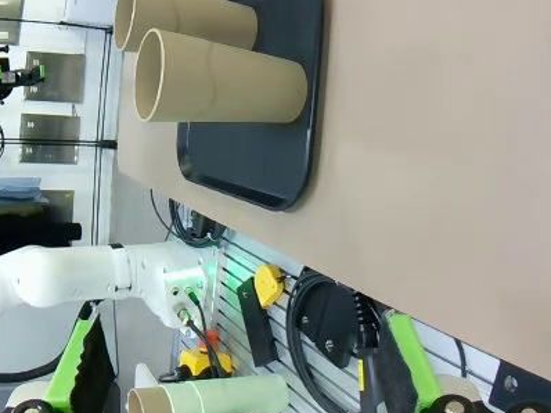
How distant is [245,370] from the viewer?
2.956 ft

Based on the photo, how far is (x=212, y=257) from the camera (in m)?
0.988

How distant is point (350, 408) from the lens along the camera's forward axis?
26.02 inches

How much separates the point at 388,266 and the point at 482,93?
16.0cm

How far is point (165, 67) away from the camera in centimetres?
40.2

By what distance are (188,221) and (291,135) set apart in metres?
0.555

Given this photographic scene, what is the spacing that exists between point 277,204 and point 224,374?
1.687 feet

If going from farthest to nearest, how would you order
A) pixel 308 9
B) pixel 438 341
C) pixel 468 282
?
pixel 438 341, pixel 308 9, pixel 468 282

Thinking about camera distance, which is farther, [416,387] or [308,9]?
[308,9]

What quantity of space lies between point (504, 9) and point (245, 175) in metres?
0.371

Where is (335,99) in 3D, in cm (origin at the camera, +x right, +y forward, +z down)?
(5.8, 46.4, -10.1)

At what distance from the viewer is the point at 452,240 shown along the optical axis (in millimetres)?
354

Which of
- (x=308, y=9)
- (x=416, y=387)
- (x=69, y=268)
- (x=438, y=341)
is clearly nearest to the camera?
(x=416, y=387)

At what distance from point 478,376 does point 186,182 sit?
0.496 metres

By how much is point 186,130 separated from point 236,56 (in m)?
0.315

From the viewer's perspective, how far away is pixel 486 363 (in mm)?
469

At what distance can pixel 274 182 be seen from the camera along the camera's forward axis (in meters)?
0.552

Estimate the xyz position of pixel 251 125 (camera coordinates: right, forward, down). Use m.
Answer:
(-0.028, 0.592, -0.097)

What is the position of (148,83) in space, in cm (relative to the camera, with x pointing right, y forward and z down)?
(-12.4, 47.4, -12.1)

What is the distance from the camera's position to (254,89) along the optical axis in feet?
1.508

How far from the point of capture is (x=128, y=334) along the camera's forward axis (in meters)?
4.016

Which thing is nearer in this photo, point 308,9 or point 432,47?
point 432,47

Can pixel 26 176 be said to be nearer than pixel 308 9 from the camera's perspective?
No
